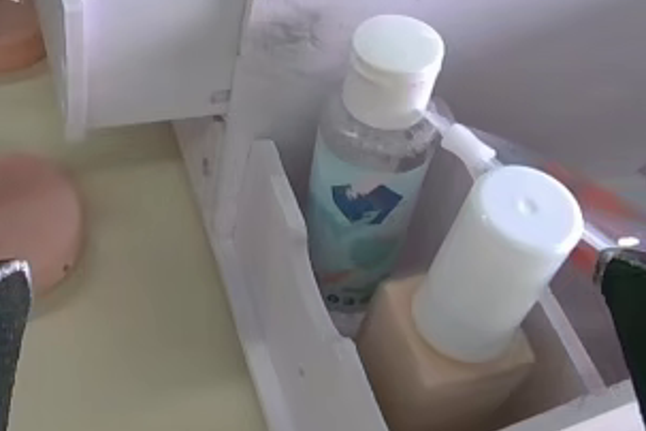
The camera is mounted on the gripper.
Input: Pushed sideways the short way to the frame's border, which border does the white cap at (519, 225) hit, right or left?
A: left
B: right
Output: B: right
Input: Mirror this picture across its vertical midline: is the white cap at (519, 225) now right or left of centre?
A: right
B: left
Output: B: left
